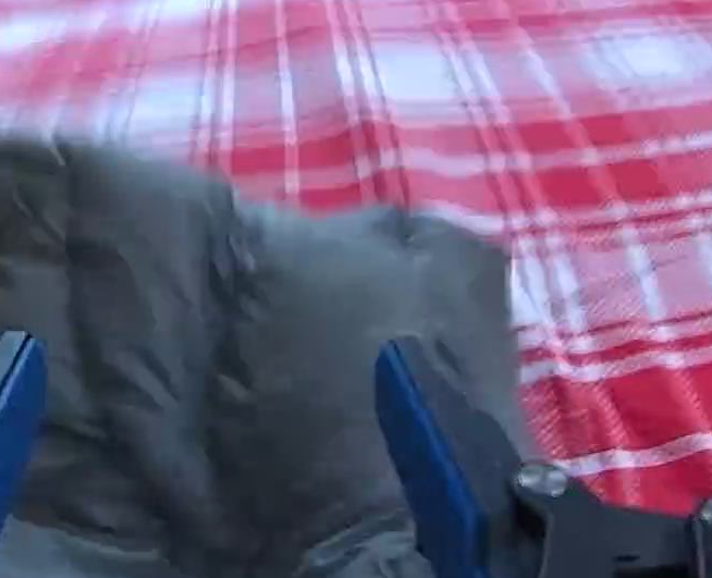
Q: how far is it the bed at (604, 110) to the surface at (360, 132)
Report lengths in centimeters. Roughly is fine.
A: Roughly 15 cm
Q: What is the range offset of the surface at (309, 13) behind the surface at (225, 152)? Report lengths in centimeters. Roughly is fine.
A: Roughly 10 cm
Q: Measure the surface at (696, 149) to the surface at (539, 70), straight line. Report lengths in centimeters. Roughly is fine.
A: Roughly 11 cm
Q: Estimate the distance from the camera to the bed at (604, 110). Report lengths in centimeters. Roughly is fine.
A: Roughly 36 cm
Q: How far from the camera would you say the surface at (360, 132) is? Report lengths in centimeters. Roughly is fine.
A: Roughly 37 cm
Q: Give me the range from the camera to the surface at (539, 70). Report lengths in centimeters. Roughly is fine.
A: Roughly 39 cm
Q: how far away is the surface at (696, 149) from the camera in this shot
Report lengths in centimeters. Roughly is fine.
A: Roughly 33 cm
Q: I want to know how far the surface at (225, 152) is from the surface at (309, 13). Report lengths in centimeters. Roughly is fine.
A: Roughly 17 cm
